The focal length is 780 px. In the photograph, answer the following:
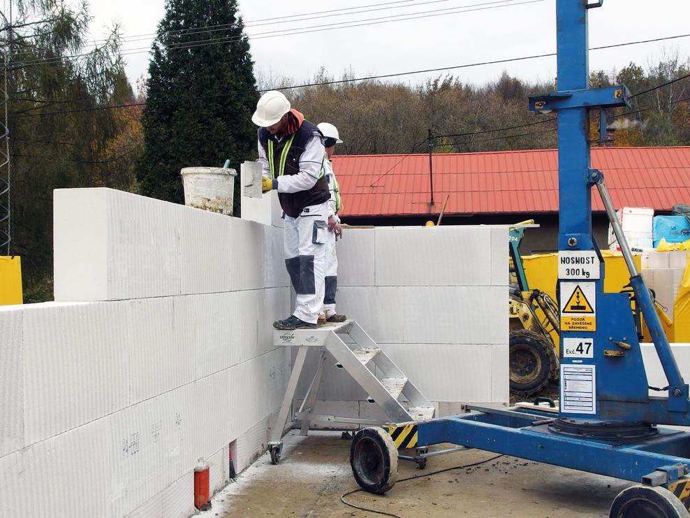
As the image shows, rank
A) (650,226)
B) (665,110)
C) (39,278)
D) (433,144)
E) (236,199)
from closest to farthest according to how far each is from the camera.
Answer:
(650,226), (39,278), (236,199), (433,144), (665,110)

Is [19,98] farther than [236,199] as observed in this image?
No

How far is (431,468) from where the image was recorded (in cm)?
603

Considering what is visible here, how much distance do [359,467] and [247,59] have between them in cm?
2436

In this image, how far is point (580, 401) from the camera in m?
5.11

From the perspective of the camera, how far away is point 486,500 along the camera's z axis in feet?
17.0

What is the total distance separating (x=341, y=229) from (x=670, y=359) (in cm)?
293

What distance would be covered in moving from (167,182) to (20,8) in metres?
7.42

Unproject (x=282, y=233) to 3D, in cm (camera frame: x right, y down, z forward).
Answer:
(-57, -23, 704)

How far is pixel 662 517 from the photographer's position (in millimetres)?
3917

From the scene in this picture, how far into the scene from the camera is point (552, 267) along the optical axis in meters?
13.1

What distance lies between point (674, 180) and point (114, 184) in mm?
15467

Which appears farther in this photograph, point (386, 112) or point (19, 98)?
point (386, 112)

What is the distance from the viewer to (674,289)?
10.9 meters

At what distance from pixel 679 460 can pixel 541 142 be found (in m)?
32.8

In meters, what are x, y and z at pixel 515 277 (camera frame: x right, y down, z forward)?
(2.61, 0.29, 11.90)

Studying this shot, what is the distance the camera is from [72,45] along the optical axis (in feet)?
66.3

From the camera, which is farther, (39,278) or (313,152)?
(39,278)

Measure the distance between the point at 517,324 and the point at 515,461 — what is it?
464 centimetres

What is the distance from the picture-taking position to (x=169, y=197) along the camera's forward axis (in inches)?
994

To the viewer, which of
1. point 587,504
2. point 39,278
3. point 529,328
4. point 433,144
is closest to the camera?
point 587,504

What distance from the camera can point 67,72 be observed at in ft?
66.2

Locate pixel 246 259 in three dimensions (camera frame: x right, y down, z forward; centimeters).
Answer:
(-74, 1, 581)
